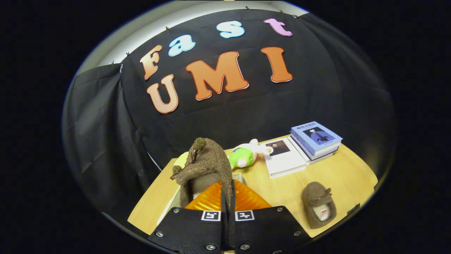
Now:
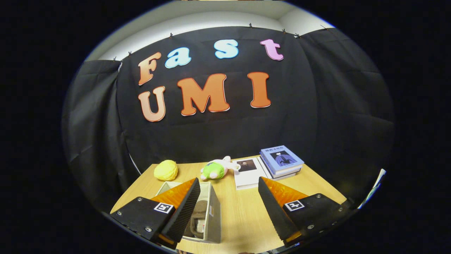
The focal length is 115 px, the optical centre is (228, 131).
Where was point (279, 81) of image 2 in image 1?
[295, 55]
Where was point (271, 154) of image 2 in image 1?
[304, 132]
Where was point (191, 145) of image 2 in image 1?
[212, 131]
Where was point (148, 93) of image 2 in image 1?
[156, 85]
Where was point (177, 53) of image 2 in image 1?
[178, 41]
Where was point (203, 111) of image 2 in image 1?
[220, 92]
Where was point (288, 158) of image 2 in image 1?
[324, 134]
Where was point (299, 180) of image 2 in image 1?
[337, 160]
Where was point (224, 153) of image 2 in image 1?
[250, 136]
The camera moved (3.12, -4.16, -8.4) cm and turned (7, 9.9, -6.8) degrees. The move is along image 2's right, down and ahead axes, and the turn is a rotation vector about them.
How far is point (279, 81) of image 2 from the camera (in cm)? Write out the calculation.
Same point in image 1: (295, 55)
Lens distortion: too large to triangulate
Estimated depth ≈ 73.4 cm
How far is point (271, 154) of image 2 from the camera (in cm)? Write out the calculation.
Same point in image 1: (304, 132)
Lens distortion: too large to triangulate
Estimated depth ≈ 57.0 cm
